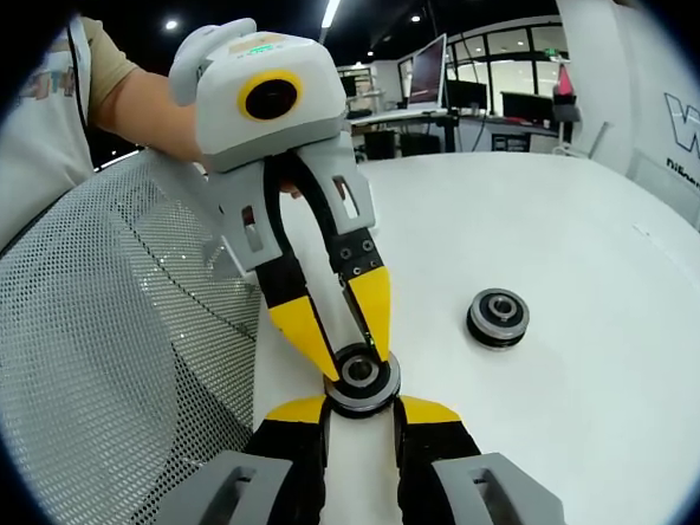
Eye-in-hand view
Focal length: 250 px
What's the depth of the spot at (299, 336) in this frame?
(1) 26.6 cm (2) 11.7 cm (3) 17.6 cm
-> 2
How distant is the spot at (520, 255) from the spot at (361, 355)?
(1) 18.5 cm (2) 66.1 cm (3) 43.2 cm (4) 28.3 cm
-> 1
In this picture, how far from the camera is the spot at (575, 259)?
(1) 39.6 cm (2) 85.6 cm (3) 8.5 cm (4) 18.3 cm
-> 4
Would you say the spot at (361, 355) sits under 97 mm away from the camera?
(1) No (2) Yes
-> 1
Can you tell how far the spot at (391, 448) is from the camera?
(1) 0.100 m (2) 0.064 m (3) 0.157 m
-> 1
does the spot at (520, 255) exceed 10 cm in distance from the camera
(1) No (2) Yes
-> 2
